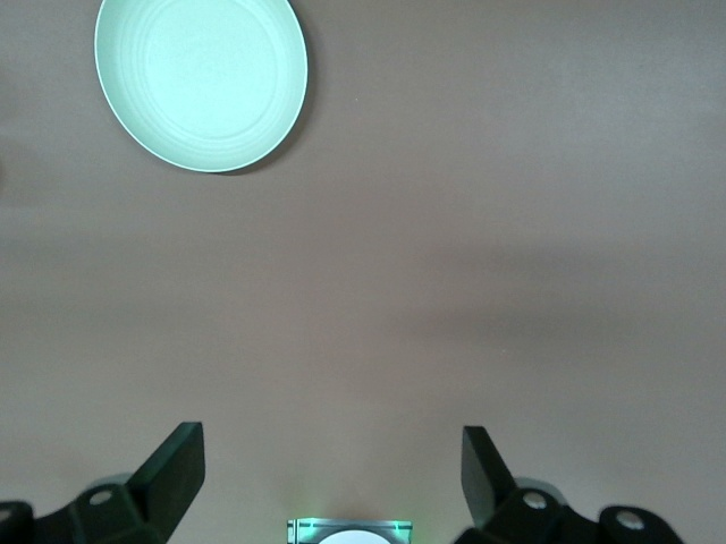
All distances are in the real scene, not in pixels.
Q: Judging from the image, how far is the point at (258,139) from the point at (275,42)? Reply in plain English.
A: Somewhere around 10.8 centimetres.
Q: Depth of the green plate from the viewer? Reply in plain English. Don't guess: give missing if it isn't shown.
A: 49.8 centimetres or so.
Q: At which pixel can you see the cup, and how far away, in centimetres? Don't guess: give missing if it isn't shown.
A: missing
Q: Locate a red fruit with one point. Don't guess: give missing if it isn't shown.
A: missing
